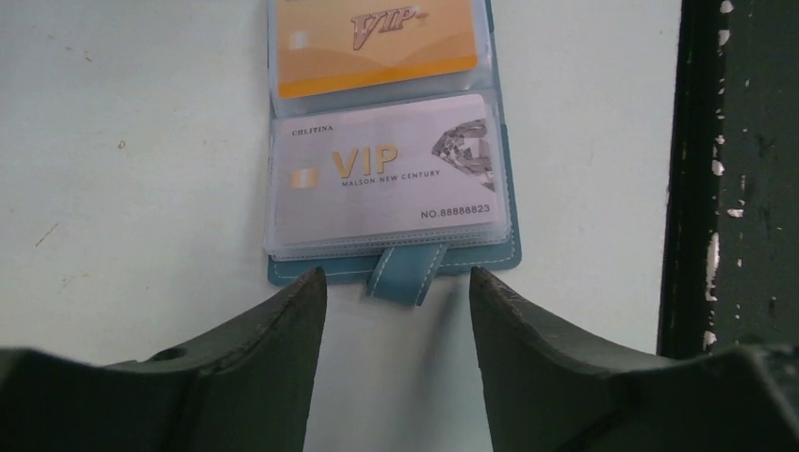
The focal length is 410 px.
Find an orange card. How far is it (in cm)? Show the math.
Pixel: (353, 42)
Opposite edges: (277, 48), (476, 48)
Size in pixels = 476 − 277 = 199 px
Physical size ≈ 8.7 cm
Distance = focal length × physical size / size in pixels = 410 × 8.7 / 199 = 17.9 cm
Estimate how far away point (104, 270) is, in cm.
18.9
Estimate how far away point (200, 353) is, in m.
0.071
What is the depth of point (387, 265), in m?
0.151
